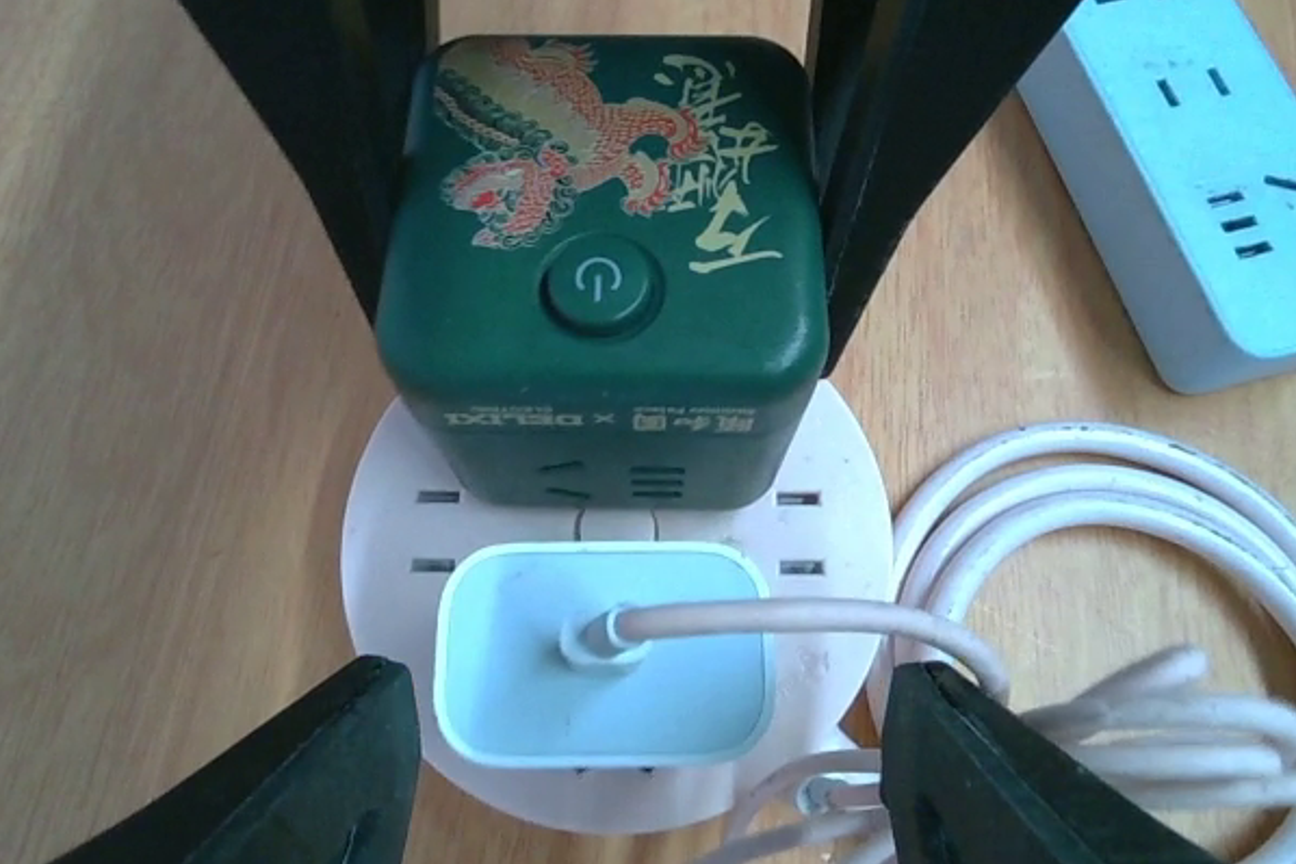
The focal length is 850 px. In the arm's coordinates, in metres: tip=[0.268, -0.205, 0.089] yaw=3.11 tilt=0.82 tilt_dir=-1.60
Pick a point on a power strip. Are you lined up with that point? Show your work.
Power strip: pixel (1206, 185)
Spot straight below the gripper: (653, 710)
Gap right in the image ≈ 0.118 m
Gap up in the image ≈ 0.110 m
Image right, in the arm's axes = (cos(yaw), sin(yaw)) = (cos(3.11), sin(3.11)) = (-1.000, 0.032)
Image up, in the arm's axes = (-sin(yaw), cos(yaw)) = (-0.032, -1.000)
Move = gap right × image right + gap up × image up = 0.118 × (-1.000, 0.032) + 0.110 × (-0.032, -1.000) = (-0.122, -0.106) m
New position = tip + move = (0.268, -0.205) + (-0.122, -0.106) = (0.146, -0.311) m
Distance to move = √((-0.122)² + (-0.106)²) = 0.162 m
Lined up (within 0.02 m)? 0.162 ≥ 0.02, so no
